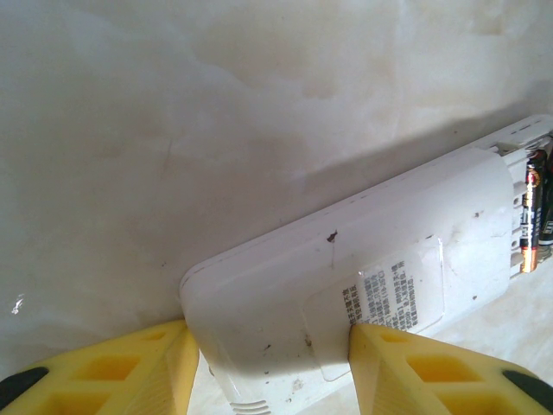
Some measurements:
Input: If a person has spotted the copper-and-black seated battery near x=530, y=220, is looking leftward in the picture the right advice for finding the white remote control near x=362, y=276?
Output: yes
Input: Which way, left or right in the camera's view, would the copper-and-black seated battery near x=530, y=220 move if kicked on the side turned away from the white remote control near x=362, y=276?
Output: left
